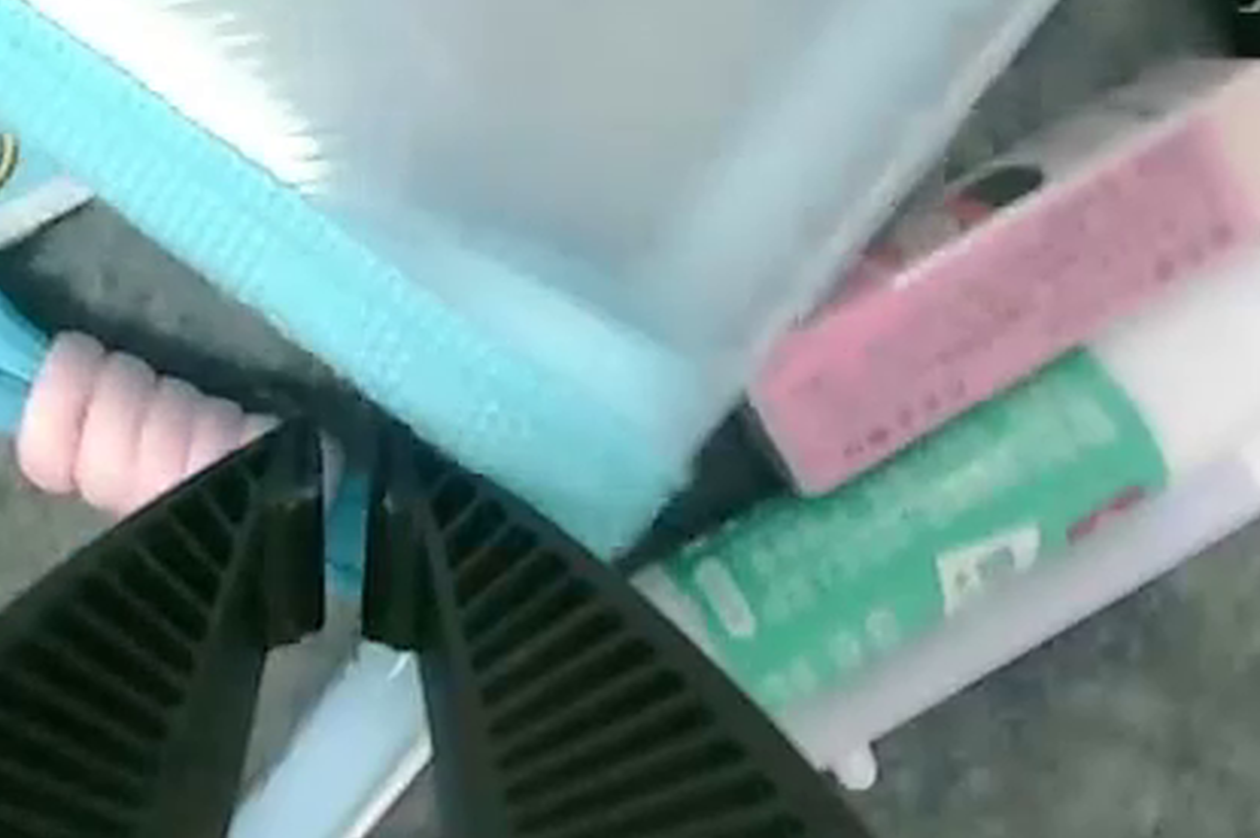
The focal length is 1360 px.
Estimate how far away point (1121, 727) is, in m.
0.169
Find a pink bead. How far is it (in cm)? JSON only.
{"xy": [122, 426], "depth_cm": 15.6}
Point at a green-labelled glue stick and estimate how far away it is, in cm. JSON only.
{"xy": [957, 499], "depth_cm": 15.5}
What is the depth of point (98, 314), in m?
0.160
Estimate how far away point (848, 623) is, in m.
0.156
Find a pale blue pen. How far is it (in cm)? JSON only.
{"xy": [323, 784], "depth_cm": 15.8}
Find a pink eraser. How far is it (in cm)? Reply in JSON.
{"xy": [1033, 271], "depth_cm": 15.0}
